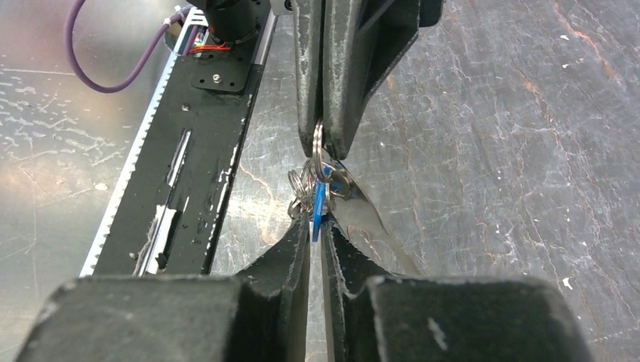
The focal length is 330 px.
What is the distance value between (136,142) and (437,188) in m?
0.355

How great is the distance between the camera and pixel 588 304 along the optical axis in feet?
1.002

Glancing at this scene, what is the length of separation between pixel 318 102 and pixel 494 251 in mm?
307

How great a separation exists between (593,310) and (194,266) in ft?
1.276

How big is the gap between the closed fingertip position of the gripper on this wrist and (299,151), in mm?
236

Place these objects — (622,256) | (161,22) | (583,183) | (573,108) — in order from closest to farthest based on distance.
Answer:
(622,256) < (583,183) < (573,108) < (161,22)

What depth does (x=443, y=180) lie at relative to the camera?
0.357 m

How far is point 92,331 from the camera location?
0.031 m

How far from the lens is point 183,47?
44.7 cm

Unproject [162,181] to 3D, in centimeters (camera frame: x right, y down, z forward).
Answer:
(-17.7, -0.1, 36.9)

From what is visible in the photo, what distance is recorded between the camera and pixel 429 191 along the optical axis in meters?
0.354

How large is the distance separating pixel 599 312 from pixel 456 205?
157mm

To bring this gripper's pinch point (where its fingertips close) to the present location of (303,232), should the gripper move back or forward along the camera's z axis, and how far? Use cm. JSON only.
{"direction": "back", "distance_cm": 3.2}

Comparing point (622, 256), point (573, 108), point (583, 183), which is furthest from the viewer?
point (573, 108)

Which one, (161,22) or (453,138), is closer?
(453,138)

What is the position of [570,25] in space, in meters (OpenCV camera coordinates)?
(0.332, -0.207, 0.427)

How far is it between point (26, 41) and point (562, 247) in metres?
0.724

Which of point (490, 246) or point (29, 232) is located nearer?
point (490, 246)

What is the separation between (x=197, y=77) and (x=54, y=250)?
0.252 m

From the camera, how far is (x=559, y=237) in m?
0.329

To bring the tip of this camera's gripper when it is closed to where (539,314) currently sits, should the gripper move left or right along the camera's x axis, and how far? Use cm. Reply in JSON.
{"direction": "right", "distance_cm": 2.3}

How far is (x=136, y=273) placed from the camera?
1.094 ft

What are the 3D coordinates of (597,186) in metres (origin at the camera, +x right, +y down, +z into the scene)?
(0.299, 0.005, 0.346)

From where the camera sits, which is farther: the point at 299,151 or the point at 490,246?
the point at 299,151

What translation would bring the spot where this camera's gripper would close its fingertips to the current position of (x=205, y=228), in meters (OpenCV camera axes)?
(-0.120, 0.033, 0.201)

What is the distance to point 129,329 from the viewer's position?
0.031 metres

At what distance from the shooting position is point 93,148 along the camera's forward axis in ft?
1.283
